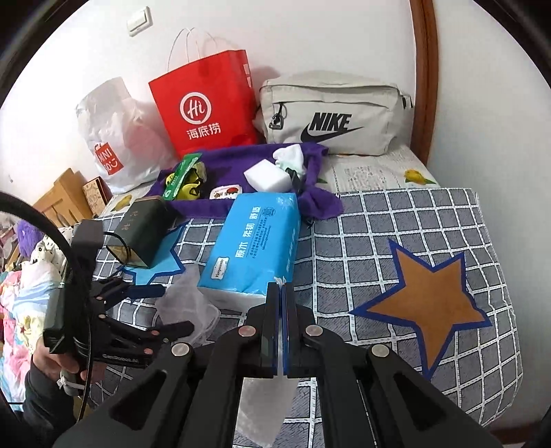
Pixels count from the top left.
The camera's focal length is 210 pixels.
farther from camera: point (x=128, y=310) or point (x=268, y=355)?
Point (x=128, y=310).
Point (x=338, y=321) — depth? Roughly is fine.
21 cm.
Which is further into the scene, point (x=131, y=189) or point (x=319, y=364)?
Point (x=131, y=189).
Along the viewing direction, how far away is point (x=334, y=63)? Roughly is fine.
43 cm.
